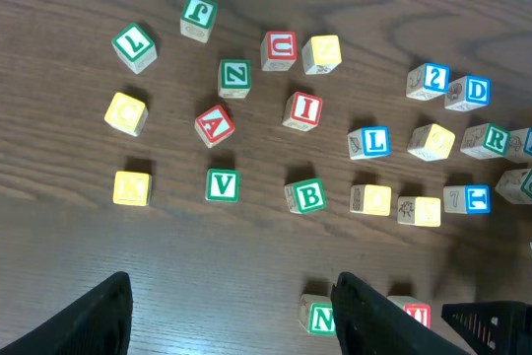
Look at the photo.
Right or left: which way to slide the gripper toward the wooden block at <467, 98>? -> right
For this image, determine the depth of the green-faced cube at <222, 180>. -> approximately 31.0 cm
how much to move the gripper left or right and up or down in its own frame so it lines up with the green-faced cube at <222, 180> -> 0.7 cm to the left and 6.7 cm down
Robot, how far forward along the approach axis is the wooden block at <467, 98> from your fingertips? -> approximately 28.4 cm
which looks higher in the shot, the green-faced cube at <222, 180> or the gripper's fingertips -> the green-faced cube at <222, 180>
